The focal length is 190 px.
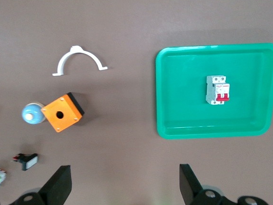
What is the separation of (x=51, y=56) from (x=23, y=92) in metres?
0.14

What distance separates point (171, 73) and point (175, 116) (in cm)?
12.9

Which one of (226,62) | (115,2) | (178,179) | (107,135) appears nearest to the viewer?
(115,2)

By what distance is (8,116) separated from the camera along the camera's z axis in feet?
1.83

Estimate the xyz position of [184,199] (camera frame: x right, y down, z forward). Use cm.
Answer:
(3.5, 7.1, 13.3)

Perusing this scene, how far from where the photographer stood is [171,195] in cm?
62.9

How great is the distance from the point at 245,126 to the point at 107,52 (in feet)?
1.51

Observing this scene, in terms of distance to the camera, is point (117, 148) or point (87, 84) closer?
point (87, 84)

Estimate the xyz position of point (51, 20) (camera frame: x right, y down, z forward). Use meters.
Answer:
(-0.227, -0.219, 0.486)

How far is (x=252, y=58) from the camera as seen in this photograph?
1.664 feet

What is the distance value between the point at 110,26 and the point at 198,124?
37.8cm

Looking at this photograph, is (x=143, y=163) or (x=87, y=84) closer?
(x=87, y=84)

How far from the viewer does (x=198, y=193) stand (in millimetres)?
109

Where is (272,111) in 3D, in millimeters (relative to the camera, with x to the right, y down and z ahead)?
(387, 24, 519)

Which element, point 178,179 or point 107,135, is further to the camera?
point 178,179

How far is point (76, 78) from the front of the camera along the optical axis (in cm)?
52.6

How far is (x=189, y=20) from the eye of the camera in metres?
0.48

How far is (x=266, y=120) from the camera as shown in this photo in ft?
1.73

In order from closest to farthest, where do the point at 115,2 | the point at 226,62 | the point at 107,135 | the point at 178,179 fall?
the point at 115,2 → the point at 226,62 → the point at 107,135 → the point at 178,179

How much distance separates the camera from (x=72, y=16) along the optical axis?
0.48 m

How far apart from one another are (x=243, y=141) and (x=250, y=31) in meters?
0.33

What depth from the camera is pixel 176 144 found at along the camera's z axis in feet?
1.90

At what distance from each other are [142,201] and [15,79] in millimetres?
561
